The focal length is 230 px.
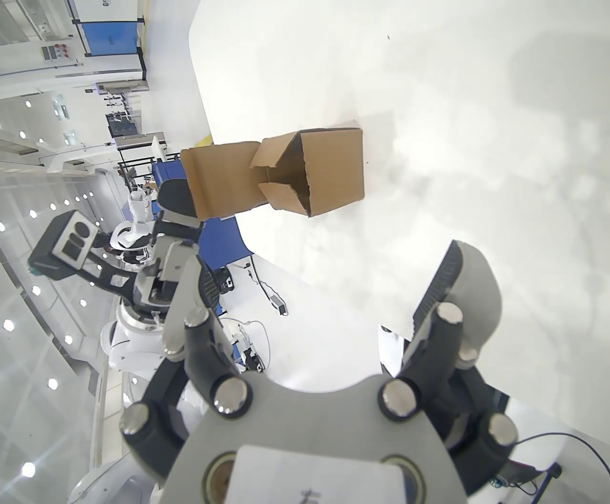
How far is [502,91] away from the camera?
149mm

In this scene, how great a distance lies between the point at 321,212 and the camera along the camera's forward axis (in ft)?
0.794

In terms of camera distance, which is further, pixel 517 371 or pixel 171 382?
pixel 517 371

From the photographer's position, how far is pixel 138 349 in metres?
0.287

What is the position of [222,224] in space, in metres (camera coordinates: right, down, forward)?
(-0.523, -0.110, 1.308)

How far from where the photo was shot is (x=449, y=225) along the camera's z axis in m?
0.209

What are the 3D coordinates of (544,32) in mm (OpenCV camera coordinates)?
(137, -127, 121)

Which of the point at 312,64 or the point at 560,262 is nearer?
the point at 560,262

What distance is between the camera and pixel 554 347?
173 millimetres

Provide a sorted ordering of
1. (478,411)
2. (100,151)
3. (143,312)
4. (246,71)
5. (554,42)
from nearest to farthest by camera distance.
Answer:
(478,411)
(554,42)
(143,312)
(246,71)
(100,151)

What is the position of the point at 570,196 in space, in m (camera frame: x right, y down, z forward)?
(0.165, -0.030, 0.140)

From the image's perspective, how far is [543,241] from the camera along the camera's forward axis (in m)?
0.159

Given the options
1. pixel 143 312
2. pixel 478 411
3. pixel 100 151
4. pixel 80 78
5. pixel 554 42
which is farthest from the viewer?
pixel 100 151

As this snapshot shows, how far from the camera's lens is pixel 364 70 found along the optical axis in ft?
0.725

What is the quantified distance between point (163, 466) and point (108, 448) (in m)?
6.254

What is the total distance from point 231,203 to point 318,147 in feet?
0.389

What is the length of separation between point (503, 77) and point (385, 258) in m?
0.193

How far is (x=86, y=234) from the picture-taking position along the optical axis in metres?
0.227

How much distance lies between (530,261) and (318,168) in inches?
7.41

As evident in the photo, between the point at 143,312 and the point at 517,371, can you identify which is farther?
the point at 143,312

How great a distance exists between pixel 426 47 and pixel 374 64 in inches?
1.99

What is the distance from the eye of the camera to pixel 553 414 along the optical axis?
0.612 ft

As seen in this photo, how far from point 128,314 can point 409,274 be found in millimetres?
340
